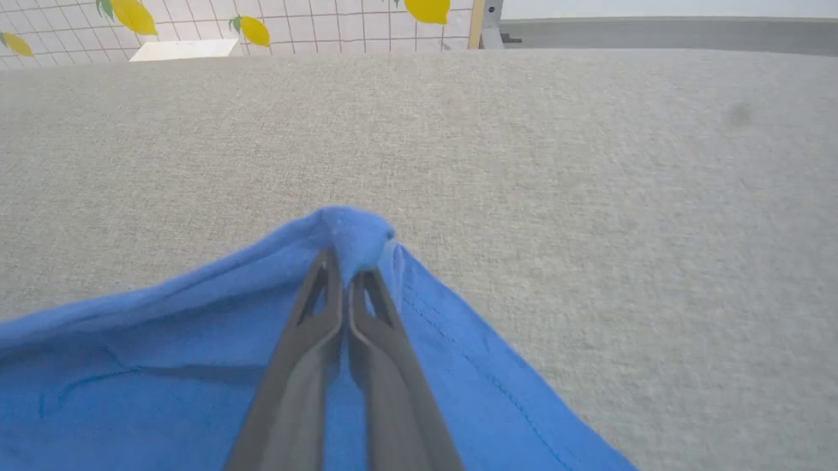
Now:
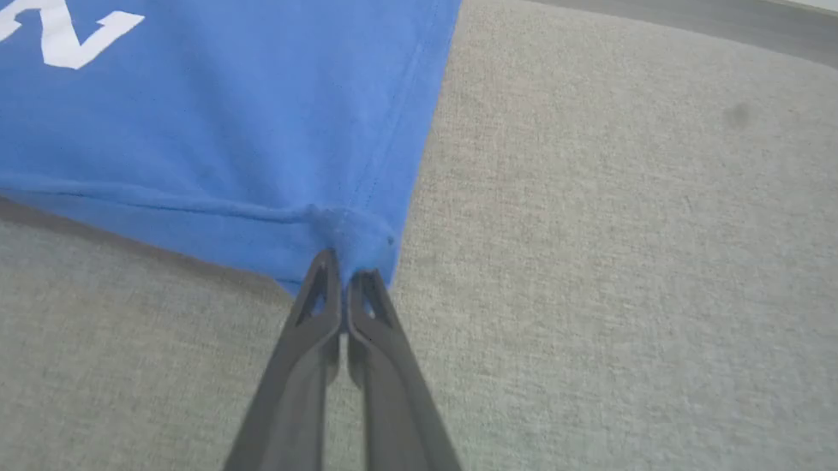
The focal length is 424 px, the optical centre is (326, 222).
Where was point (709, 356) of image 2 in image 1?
[804, 314]
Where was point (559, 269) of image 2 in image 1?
[637, 254]
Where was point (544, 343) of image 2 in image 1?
[640, 319]
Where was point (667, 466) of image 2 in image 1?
[790, 417]
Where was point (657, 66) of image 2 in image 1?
[683, 80]
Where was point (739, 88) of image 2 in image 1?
[766, 87]
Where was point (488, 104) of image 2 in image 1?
[537, 130]
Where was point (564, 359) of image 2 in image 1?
[663, 330]
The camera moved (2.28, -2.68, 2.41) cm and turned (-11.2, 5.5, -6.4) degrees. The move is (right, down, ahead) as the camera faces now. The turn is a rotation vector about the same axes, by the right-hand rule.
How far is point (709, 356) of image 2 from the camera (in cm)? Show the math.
Same point in image 1: (804, 314)
Lens distortion: too large to triangulate
Depth by eye ≈ 15.0 cm
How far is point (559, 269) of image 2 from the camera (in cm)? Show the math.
Same point in image 1: (637, 254)
Lens distortion: small
With the camera's turn undone = (637, 254) rotated by (11.2, -5.5, 6.4) degrees = (577, 202)
Shift in y = 202 - 269 = -67 px
Pixels from centre = 202 - 222 = -20 px
Depth = (focal length · move down - pixels from centre · move ahead) / shift = (424 · (-2.68) - (-20) · 2.41) / (-67) = (-1136.32 - (-48.2)) / (-67) = -1088.12 / (-67) = 16.2 cm
